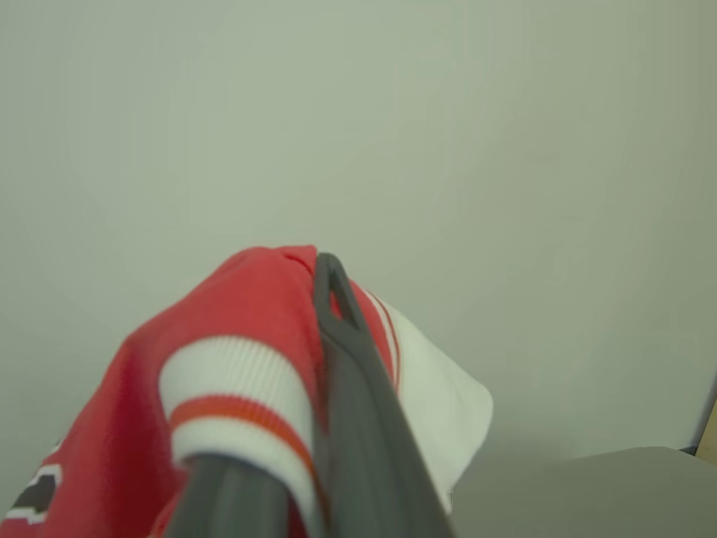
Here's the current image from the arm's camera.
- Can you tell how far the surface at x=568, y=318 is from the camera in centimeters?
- It's roughly 90.3 centimeters from the lens.
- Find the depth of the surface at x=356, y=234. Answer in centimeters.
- Maybe 63.9 centimeters.
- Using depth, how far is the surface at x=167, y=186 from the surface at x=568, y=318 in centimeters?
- Roughly 79.0 centimeters in a straight line.
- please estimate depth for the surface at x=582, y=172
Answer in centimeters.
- Approximately 77.6 centimeters.
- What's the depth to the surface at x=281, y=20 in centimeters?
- I'd say 49.6 centimeters.
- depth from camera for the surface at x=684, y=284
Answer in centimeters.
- Approximately 102.2 centimeters.
